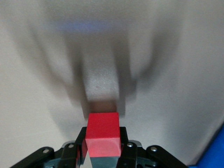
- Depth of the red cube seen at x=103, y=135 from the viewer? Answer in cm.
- Close to 13.2 centimeters.
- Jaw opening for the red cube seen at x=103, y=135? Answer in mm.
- Close to 34 millimeters.
